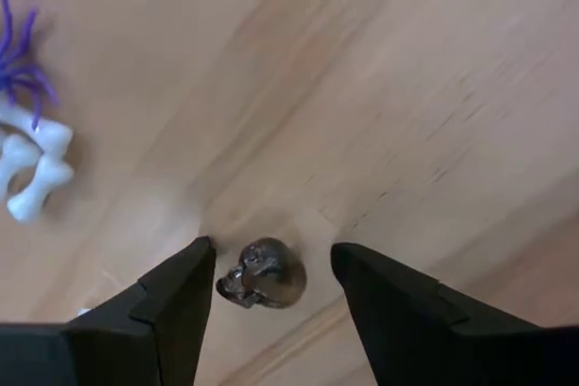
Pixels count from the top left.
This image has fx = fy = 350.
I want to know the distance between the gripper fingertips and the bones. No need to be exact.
8 centimetres

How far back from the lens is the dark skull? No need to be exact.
10 centimetres

